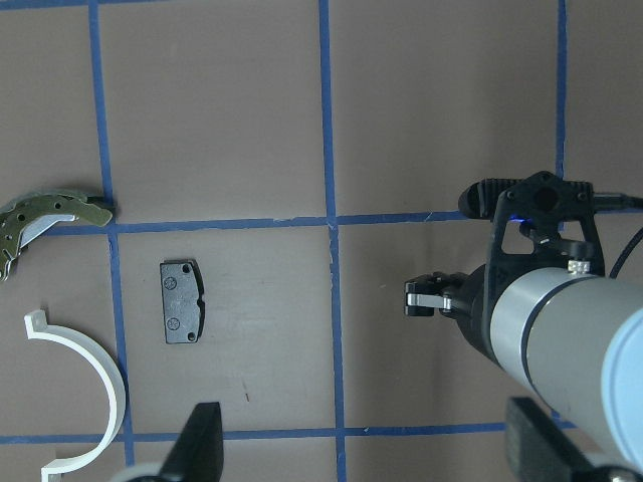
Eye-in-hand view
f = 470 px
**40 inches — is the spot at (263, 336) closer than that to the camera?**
Yes

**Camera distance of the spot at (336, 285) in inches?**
20 inches

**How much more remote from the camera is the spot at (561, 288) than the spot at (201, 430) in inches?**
5 inches

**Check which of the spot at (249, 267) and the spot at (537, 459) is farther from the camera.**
The spot at (249, 267)

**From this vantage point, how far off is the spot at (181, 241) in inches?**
20 inches

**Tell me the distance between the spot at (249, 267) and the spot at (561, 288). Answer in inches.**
13 inches

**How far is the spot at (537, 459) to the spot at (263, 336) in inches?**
16 inches

